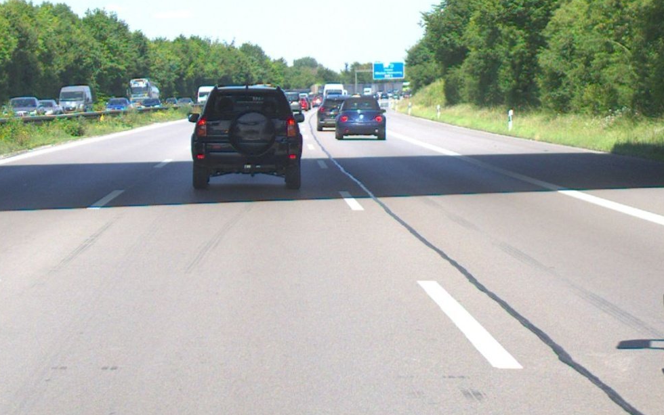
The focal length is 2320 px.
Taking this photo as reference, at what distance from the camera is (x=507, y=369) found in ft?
42.4

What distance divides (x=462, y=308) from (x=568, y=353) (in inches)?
106

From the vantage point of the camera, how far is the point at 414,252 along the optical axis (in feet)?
72.4

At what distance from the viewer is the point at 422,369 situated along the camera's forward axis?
509 inches

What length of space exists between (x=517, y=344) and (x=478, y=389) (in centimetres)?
214

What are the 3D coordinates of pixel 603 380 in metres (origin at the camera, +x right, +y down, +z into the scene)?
(1.48, 0.94, 12.74)

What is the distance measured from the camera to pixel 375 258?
21.5m

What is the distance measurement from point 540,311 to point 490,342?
7.25ft

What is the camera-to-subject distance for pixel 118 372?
41.5ft

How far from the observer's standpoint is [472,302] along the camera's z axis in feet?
56.0

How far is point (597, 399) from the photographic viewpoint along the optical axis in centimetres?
1179

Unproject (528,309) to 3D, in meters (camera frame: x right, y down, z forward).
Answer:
(1.39, 0.72, 16.58)

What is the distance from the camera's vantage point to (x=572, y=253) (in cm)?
2228

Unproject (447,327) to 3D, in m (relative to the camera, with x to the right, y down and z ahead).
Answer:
(0.76, 0.78, 15.28)

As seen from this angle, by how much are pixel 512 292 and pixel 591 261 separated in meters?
3.40

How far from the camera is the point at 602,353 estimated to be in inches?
547
